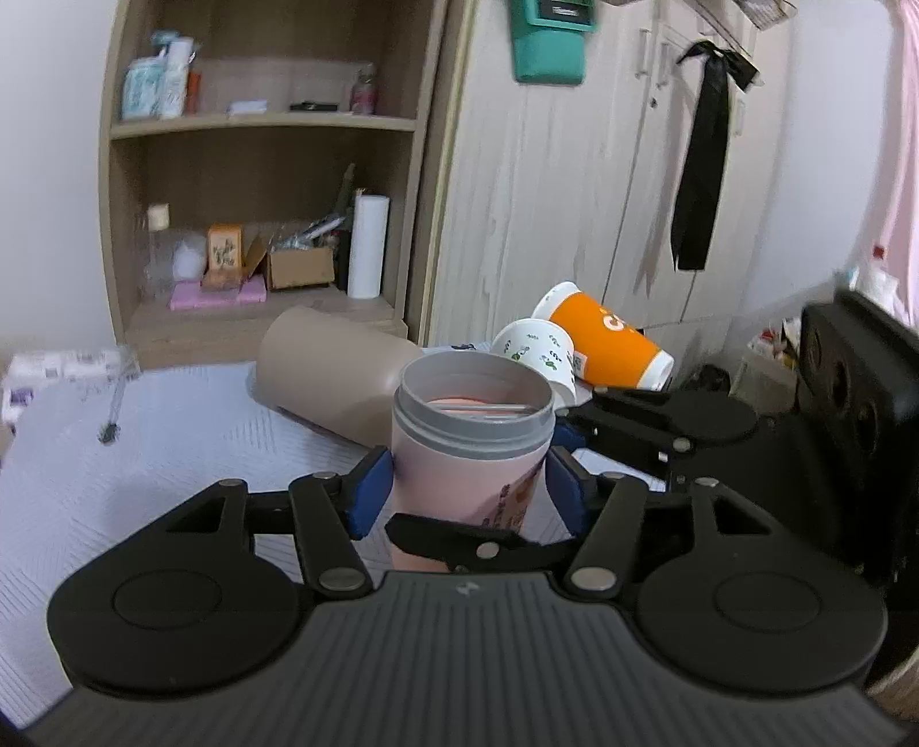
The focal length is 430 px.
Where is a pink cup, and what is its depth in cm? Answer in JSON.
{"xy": [465, 459], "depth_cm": 12.6}
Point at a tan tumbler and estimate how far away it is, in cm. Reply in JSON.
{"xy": [327, 368], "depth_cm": 26.3}
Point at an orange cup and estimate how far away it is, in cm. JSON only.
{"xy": [614, 344], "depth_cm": 38.1}
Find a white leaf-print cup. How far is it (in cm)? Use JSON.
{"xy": [537, 350], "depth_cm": 33.7}
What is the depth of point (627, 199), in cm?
75.1
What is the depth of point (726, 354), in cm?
127.9
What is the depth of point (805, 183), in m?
0.922
